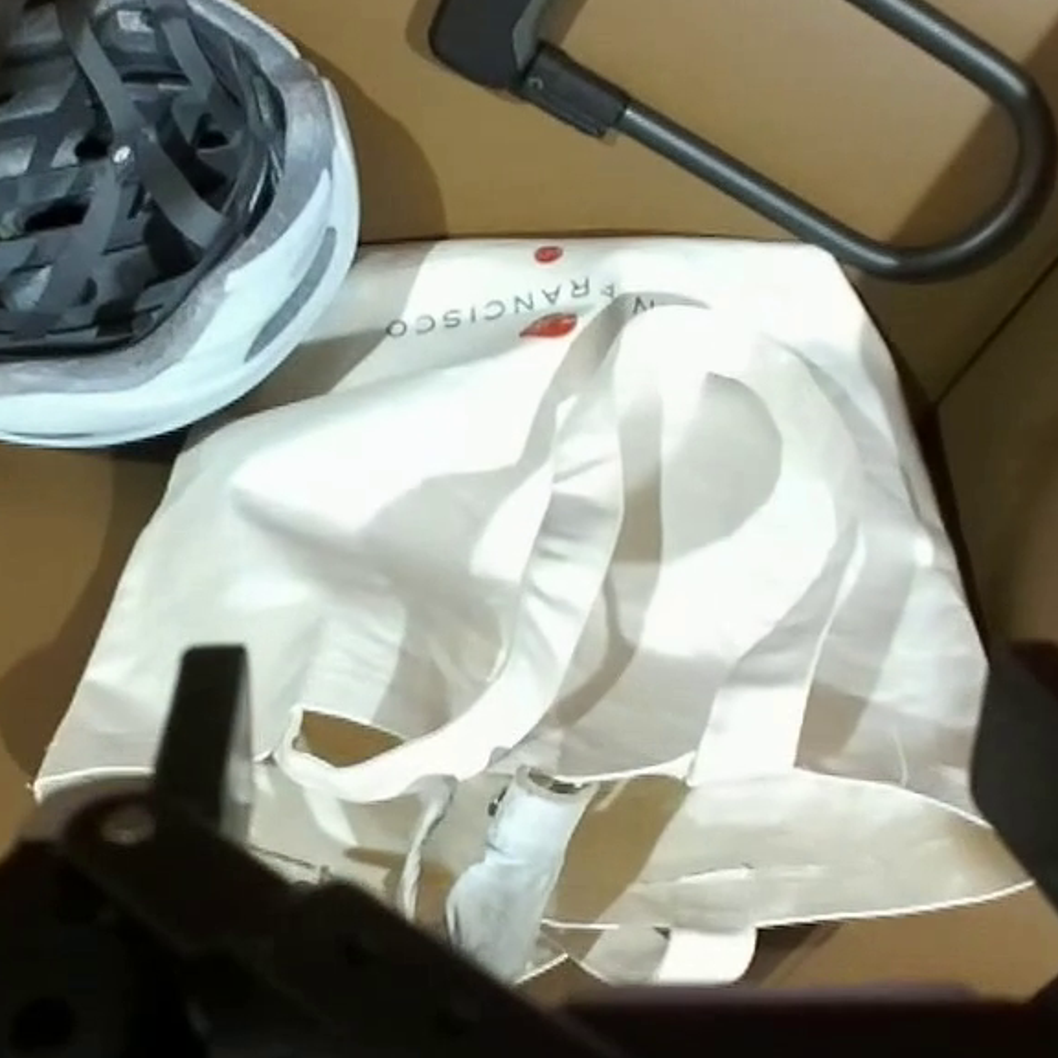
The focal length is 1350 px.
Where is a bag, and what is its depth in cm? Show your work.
Location: (546, 528)
Edges: (108, 616), (962, 605)
Span in pixels = sqrt((962 - 108)**2 + (616 - 605)**2) = 854 px
True span ~ 36.1 cm
Distance from the camera = focal length * true span / span in pixels = 1350 * 36.1 / 854 = 57.1 cm
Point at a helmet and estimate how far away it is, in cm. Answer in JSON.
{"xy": [96, 201], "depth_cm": 63.1}
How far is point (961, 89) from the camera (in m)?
0.623
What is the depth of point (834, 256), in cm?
66.6
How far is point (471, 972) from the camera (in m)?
0.090
